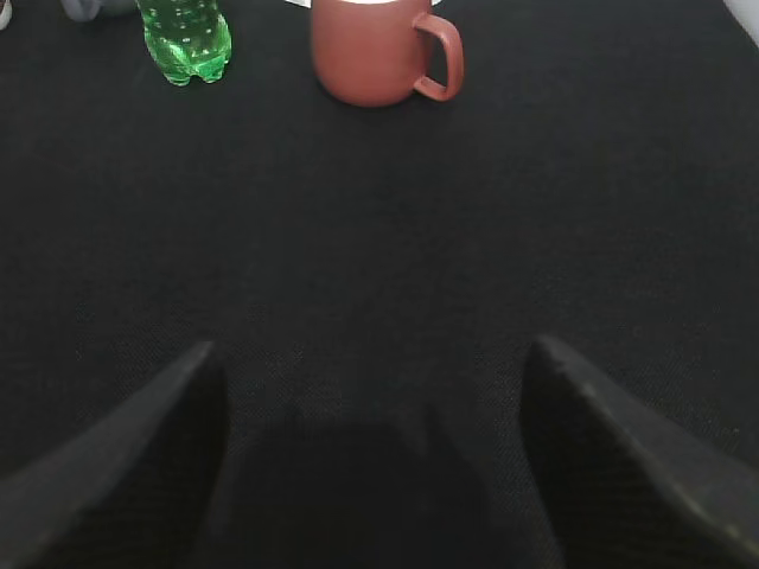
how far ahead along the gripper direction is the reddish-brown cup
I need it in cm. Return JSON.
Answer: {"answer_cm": 21.4}
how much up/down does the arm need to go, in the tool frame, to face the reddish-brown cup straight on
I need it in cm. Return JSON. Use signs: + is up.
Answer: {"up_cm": 5.2}
